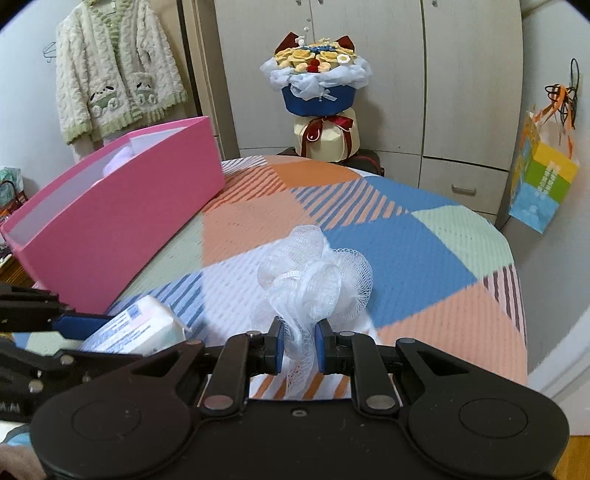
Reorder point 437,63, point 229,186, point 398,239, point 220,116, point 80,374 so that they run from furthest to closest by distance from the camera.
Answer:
point 220,116 → point 437,63 → point 229,186 → point 398,239 → point 80,374

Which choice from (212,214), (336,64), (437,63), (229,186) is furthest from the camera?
(437,63)

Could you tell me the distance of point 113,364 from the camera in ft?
0.36

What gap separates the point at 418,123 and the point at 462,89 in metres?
0.20

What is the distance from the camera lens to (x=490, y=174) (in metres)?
0.78

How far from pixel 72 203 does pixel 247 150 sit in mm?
946

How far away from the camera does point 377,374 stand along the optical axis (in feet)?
0.23

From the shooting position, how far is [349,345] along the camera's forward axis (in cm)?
9.5

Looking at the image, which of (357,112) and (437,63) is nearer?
(437,63)

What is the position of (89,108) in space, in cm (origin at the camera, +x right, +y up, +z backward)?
(-77.0, 56.4, -67.0)

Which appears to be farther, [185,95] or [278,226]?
[185,95]

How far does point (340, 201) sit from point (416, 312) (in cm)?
18.3

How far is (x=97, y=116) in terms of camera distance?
70.8 centimetres

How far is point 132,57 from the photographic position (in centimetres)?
71.5

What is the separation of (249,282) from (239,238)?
70 mm

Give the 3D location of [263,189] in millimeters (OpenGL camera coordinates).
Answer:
(-51, 103, -383)

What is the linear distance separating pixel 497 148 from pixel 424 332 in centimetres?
90.3

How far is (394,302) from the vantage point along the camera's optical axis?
0.700ft

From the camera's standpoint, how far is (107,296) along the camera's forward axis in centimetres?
22.8

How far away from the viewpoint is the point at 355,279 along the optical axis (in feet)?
0.47

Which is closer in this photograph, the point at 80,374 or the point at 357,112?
the point at 80,374

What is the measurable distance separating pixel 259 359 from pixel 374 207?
274 mm

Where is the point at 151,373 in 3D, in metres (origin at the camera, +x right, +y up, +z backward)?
(-0.046, -0.035, -0.071)
